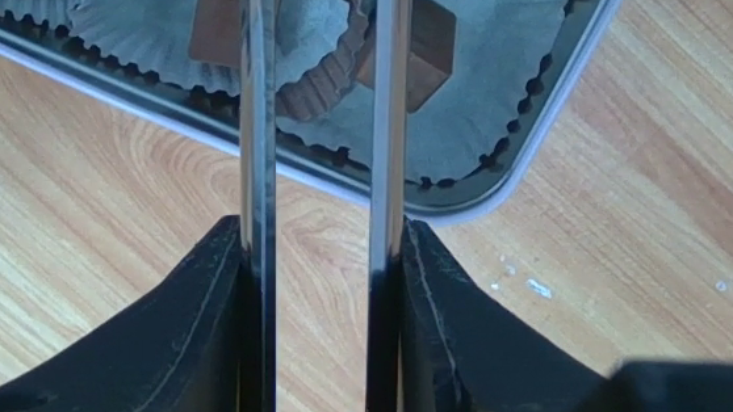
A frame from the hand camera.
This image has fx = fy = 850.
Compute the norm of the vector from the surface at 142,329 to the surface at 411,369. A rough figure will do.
About 1 in

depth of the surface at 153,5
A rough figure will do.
About 8 in

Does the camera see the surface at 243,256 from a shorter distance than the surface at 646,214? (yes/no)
Yes

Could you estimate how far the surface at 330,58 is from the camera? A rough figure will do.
About 9 in

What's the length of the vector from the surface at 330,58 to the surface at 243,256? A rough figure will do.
About 4 in

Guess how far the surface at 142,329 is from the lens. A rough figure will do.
About 4 in

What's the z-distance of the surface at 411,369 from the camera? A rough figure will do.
About 4 in

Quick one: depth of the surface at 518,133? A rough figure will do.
About 8 in

